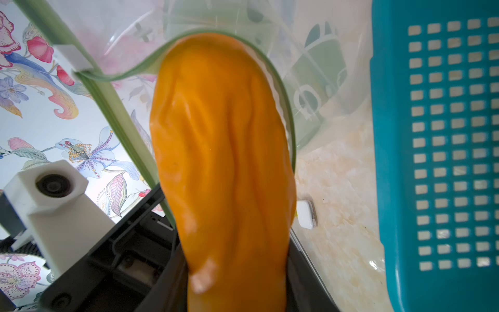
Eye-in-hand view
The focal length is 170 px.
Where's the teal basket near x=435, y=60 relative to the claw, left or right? right
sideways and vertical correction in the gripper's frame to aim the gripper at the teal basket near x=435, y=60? right by 13.8 centimetres, then up by 8.5 centimetres
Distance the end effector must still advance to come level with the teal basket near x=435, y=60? 7.8 centimetres
